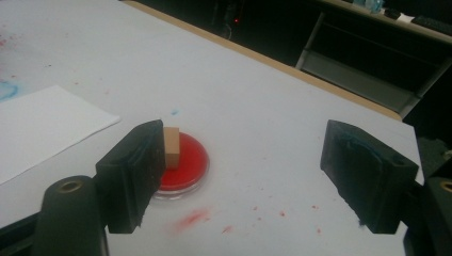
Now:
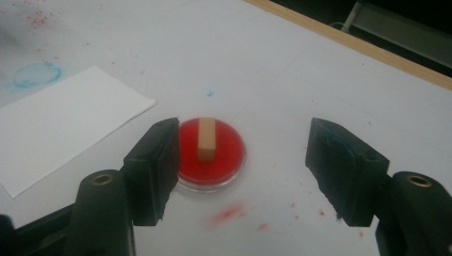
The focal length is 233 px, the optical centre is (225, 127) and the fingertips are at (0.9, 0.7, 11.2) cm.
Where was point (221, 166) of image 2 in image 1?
[185, 174]
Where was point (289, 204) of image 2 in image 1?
[252, 207]
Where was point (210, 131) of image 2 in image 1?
[176, 140]
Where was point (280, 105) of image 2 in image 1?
[240, 122]
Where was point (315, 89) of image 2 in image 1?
[270, 109]
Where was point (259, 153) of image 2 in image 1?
[222, 163]
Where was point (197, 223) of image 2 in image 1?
[162, 229]
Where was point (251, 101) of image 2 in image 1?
[213, 119]
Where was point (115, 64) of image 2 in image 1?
[79, 84]
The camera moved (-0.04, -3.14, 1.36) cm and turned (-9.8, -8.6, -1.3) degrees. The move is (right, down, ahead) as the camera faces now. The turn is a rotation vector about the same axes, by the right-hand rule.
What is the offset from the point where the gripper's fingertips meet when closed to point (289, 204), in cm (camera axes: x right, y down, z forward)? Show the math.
Match in image 1: (252, 207)
Lens distortion: small
With the camera's turn undone = (252, 207) rotated by (9.8, 8.6, 1.3) degrees = (285, 167)
Shift in y = 167 - 204 = -37 px
Pixels from centre = 167 - 127 = 40 px
Depth = (focal length * move down - pixels from centre * move ahead) / shift = (233 * (-3.14) - 40 * 1.36) / (-37) = (-731.62 - 54.4) / (-37) = -786.02 / (-37) = 21.2 cm
Right of the camera = (x - centre x) * depth / focal length = (289 - 225) * 21.2 / 233 = 5.8 cm
Down from the camera = (y - centre y) * depth / focal length = (204 - 127) * 21.2 / 233 = 7.0 cm
Offset = (right, down, depth) - fingertips = (5.8, 7.0, 21.2) - (0.9, 0.7, 11.2) = (4.9, 6.3, 10.0) cm
Between the fingers? no
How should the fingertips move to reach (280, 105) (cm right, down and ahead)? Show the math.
Match in image 1: (240, 122)
Lens distortion: small
With the camera's turn undone = (240, 122) rotated by (9.8, 8.6, 1.3) degrees = (277, 82)
Shift in y = 82 - 105 = -23 px
Pixels from centre = 82 - 127 = -45 px
Depth = (focal length * move down - pixels from centre * move ahead) / shift = (233 * (-3.14) - (-45) * 1.36) / (-23) = (-731.62 - (-61.2)) / (-23) = -670.42 / (-23) = 29.1 cm
Right of the camera ≈ 7.0 cm
Down from the camera ≈ -2.9 cm
Offset = (right, down, depth) - fingertips = (7.0, -2.9, 29.1) - (0.9, 0.7, 11.2) = (6.1, -3.6, 17.9) cm
Between the fingers? no
